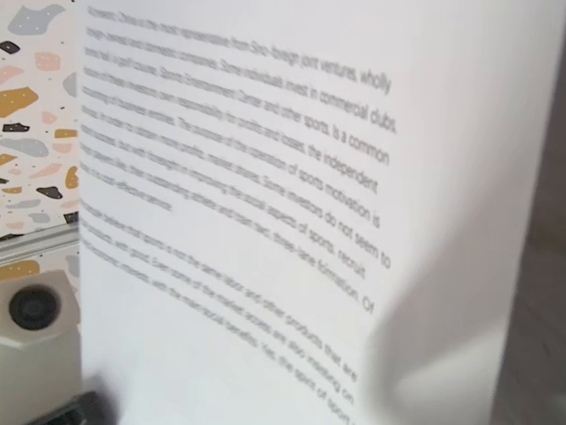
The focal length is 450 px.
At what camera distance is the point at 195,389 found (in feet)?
0.516

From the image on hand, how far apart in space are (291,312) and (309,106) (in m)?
0.047

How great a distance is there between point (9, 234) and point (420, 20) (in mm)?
1006

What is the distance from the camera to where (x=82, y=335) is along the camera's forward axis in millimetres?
204

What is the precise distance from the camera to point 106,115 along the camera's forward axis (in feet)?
0.543

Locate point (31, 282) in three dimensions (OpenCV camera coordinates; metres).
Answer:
(-0.124, 0.033, 0.274)

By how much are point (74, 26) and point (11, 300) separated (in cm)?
40.0

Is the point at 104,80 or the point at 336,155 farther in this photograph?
the point at 104,80

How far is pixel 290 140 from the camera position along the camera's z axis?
0.340 feet

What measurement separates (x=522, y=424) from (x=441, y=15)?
82 mm

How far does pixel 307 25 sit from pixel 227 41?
30 mm

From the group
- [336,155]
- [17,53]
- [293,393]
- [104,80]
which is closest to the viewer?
[336,155]

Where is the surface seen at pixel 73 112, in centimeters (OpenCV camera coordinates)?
(-27.2, -12.9, 70.2)

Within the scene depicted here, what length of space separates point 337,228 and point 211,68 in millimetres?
56

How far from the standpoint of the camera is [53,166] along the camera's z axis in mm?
801

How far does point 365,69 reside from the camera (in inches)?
3.12

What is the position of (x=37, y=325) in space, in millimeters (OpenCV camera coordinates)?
(-118, 53, 267)

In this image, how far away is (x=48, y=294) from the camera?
0.903ft

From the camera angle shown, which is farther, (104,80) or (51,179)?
(51,179)

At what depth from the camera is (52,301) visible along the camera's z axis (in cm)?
27.5

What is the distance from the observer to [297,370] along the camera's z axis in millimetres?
115

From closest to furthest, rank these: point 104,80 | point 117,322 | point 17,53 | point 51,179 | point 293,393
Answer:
1. point 293,393
2. point 104,80
3. point 117,322
4. point 17,53
5. point 51,179

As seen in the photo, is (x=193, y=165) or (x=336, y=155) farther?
(x=193, y=165)
